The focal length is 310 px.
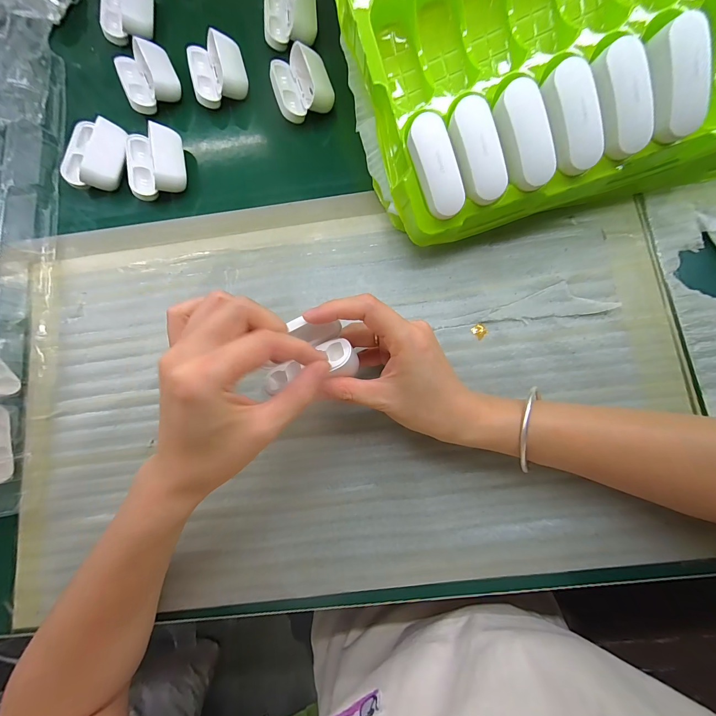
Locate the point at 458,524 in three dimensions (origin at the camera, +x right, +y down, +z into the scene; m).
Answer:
(0.076, 0.125, 0.235)

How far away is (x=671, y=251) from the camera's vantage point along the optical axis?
262mm

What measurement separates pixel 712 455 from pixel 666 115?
0.709 feet

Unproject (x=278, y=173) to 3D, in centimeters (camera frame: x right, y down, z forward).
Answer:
(-8.4, -19.6, 33.0)

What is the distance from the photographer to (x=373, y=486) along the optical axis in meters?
0.243

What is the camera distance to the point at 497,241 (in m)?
0.272

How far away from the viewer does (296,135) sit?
0.314 meters

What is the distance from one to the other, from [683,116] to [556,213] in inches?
3.30

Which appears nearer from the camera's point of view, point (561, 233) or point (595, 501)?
point (595, 501)

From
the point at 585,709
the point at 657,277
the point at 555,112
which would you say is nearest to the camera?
the point at 585,709

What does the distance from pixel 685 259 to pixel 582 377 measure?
13.4cm

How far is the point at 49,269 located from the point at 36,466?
17.7 cm

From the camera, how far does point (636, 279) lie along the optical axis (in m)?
0.259

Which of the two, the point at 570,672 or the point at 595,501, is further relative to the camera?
the point at 595,501

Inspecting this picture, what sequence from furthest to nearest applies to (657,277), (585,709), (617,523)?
(657,277) → (617,523) → (585,709)

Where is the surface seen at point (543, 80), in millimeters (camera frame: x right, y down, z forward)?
(123, -184, 207)

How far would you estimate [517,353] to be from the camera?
256 mm

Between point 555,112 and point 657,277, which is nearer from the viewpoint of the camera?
point 555,112

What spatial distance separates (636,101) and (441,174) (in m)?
0.127

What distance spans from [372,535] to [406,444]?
0.075 m

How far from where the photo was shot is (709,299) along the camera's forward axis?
0.827ft

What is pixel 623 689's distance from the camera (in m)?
0.174

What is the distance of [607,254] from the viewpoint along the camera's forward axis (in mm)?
262
